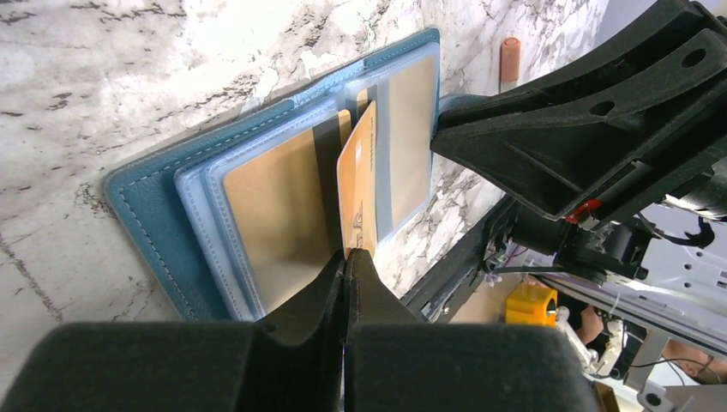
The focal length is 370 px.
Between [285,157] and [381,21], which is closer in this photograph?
[285,157]

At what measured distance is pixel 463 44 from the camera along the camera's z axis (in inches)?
8.40

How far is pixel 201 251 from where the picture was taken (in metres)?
0.111

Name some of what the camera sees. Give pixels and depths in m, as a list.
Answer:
- gold card (358,184): 0.147 m

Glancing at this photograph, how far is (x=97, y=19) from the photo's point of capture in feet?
0.249

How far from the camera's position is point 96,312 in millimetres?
97

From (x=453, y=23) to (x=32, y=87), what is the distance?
18.2 centimetres

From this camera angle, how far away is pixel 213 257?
109 millimetres

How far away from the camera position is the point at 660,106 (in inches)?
6.00

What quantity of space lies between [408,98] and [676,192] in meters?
0.139

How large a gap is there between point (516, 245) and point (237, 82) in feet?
1.511

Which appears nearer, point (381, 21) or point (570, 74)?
point (381, 21)

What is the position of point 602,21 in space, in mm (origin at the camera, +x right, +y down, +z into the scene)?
(358, -289, 560)

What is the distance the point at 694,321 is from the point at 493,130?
2.404 feet

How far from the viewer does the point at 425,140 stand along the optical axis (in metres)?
0.197

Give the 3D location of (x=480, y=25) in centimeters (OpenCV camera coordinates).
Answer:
(6.9, -11.2, 22.3)

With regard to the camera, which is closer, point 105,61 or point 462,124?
point 105,61

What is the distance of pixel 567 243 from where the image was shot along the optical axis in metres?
0.429
